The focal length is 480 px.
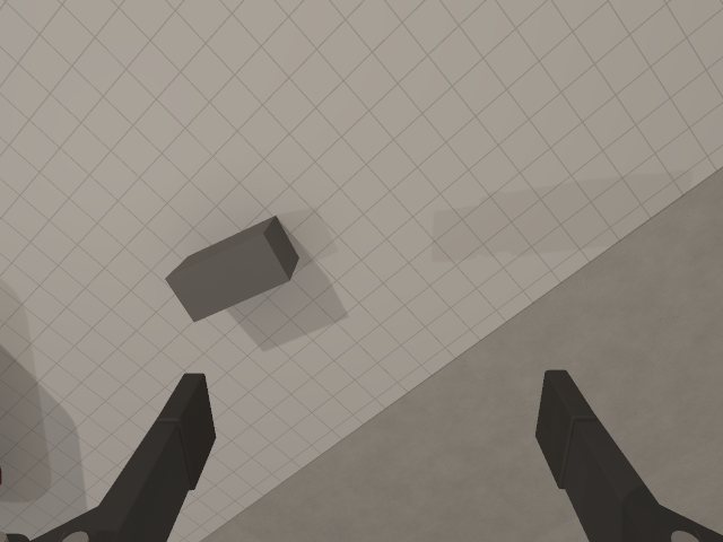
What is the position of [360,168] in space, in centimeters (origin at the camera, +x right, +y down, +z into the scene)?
(0.0, -4.9, 23.1)

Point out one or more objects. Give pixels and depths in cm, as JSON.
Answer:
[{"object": "block", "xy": [234, 269], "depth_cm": 21.9}]

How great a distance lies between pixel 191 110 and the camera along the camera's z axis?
222 millimetres

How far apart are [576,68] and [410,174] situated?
0.085 metres

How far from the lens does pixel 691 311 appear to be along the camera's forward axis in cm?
99.3

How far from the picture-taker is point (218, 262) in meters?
0.218

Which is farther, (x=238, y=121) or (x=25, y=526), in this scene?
(x=25, y=526)

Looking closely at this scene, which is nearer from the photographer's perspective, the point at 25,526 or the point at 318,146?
the point at 318,146

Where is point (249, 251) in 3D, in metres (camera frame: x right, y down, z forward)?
(-0.050, -0.009, 0.215)

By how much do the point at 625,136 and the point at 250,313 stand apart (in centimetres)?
20.5

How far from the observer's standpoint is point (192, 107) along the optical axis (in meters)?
0.222

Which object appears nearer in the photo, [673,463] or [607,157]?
[607,157]

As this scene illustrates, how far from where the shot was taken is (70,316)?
0.867ft

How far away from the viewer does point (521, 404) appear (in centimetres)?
108.9

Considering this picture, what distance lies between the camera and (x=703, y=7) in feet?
0.664

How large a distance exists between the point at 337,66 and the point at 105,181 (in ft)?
0.412

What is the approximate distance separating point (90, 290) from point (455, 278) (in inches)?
7.65

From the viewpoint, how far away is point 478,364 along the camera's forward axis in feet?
3.452
